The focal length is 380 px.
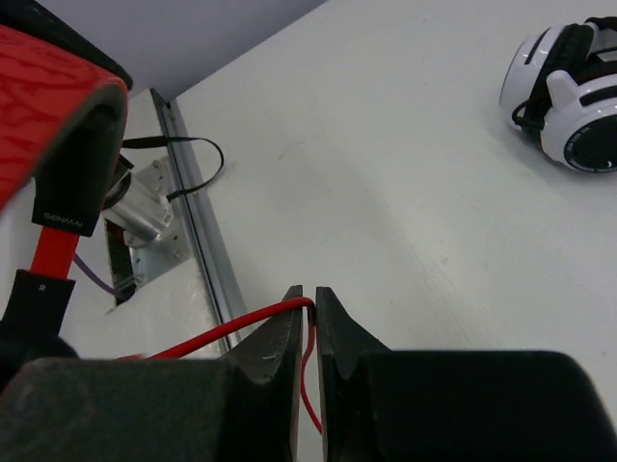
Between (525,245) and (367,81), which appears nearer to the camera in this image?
(525,245)

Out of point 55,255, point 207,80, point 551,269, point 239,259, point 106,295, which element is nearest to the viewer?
point 55,255

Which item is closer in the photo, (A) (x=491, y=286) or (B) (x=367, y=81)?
(A) (x=491, y=286)

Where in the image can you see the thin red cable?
(222, 331)

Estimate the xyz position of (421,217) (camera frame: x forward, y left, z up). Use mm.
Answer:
(400, -114, 18)

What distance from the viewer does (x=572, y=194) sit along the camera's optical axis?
357 mm

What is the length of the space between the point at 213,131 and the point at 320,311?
0.523 metres

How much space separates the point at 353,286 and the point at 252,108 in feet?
1.101

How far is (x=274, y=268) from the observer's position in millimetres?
434

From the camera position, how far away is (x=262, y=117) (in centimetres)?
55.7

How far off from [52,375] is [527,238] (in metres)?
0.391

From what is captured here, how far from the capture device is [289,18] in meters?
0.675

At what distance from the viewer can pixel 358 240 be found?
414 mm

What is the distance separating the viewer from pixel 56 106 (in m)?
0.084

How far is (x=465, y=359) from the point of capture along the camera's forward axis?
0.113ft

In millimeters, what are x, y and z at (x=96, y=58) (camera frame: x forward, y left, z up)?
(131, 75, 61)

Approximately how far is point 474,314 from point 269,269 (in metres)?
0.220

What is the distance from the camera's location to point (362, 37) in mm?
563
